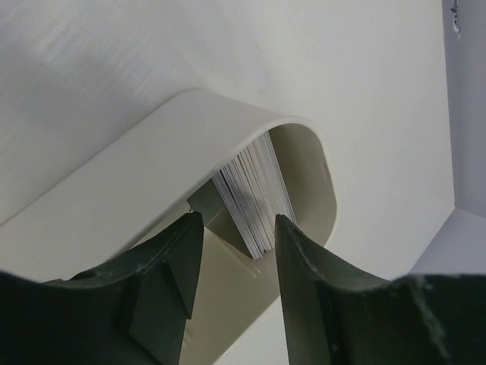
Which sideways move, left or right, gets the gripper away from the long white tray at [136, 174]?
right
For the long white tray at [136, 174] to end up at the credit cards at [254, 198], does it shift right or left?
right
